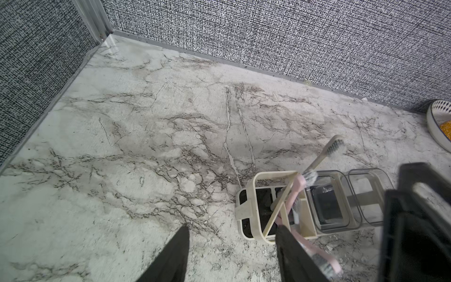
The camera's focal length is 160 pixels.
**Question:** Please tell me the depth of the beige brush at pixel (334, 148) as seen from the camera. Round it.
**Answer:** 6 inches

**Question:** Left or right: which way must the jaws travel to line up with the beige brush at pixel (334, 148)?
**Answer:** Right

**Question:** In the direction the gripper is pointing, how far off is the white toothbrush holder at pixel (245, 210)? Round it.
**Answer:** 4 inches

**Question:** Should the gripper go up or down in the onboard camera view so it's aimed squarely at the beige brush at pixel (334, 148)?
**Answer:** Up

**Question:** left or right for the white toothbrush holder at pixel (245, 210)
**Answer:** Right

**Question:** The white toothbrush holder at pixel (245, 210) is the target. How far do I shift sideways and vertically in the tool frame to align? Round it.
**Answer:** Right 1 inch, down 4 inches

